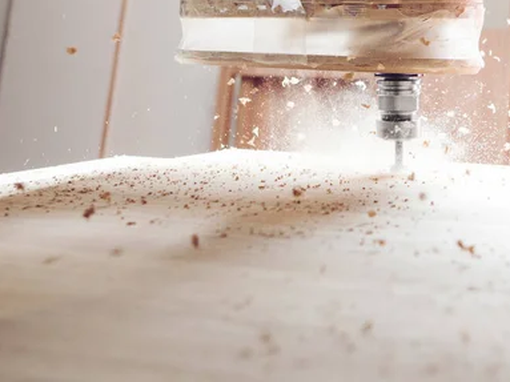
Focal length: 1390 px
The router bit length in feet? 0.4
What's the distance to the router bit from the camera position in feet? 5.4
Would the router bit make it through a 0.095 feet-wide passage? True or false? False
